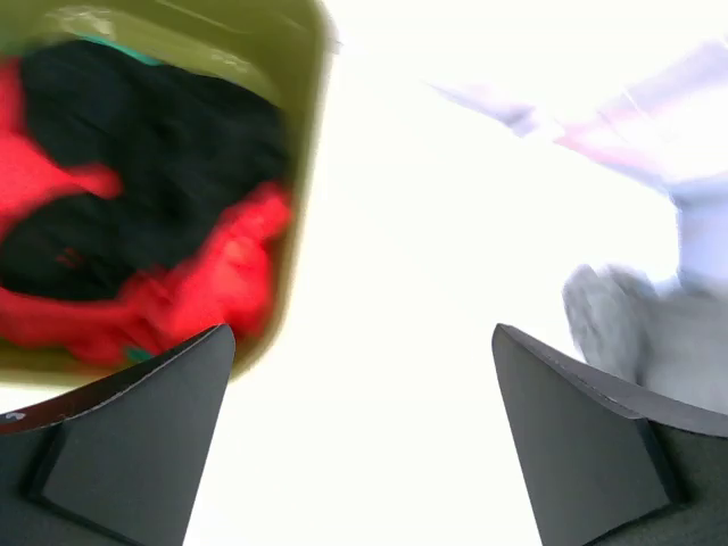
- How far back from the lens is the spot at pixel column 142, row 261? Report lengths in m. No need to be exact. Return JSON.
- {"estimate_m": 0.36}
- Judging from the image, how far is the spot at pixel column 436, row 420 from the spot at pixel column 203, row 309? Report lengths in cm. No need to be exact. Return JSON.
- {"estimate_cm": 37}
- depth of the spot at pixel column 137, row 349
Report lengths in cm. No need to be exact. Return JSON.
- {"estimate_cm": 36}
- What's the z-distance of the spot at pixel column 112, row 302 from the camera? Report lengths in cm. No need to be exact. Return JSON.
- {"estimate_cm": 36}
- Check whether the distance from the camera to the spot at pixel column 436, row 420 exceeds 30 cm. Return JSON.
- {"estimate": true}
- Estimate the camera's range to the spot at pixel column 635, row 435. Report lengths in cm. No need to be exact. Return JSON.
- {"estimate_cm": 7}
